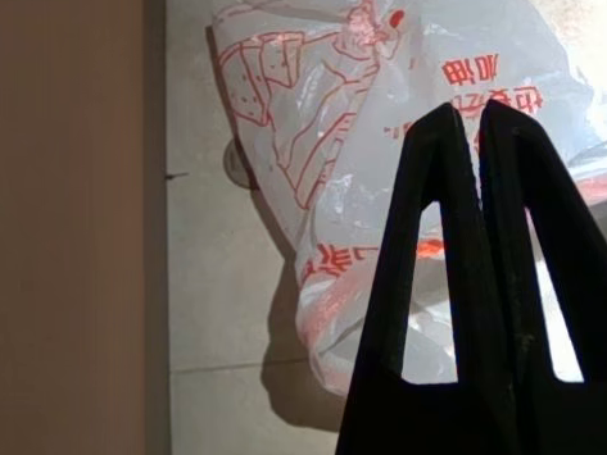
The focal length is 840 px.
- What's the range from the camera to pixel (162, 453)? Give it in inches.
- Roughly 24.9 inches from the viewpoint.
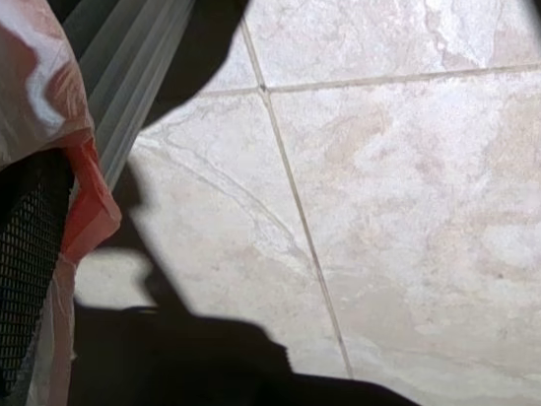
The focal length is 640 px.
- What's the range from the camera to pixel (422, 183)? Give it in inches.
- Roughly 13.6 inches from the viewpoint.
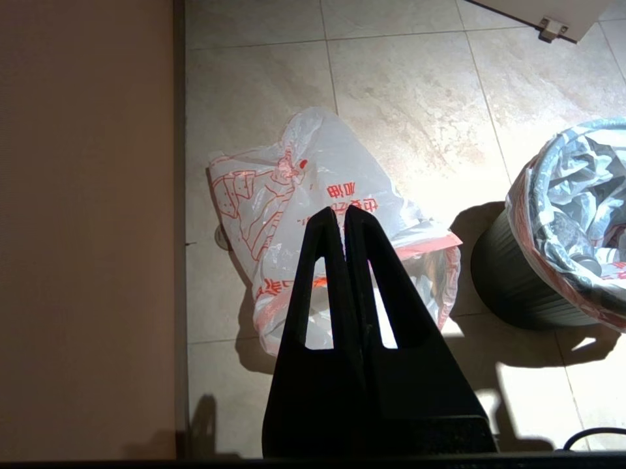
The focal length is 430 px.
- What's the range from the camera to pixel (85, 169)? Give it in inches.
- Roughly 12.7 inches from the viewpoint.
